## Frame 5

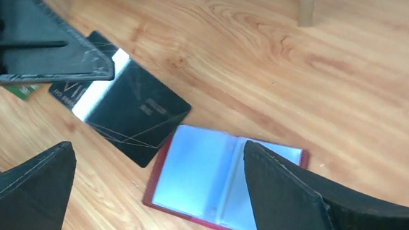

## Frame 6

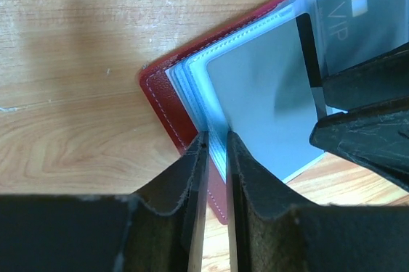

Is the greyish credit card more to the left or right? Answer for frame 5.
left

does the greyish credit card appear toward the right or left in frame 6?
right

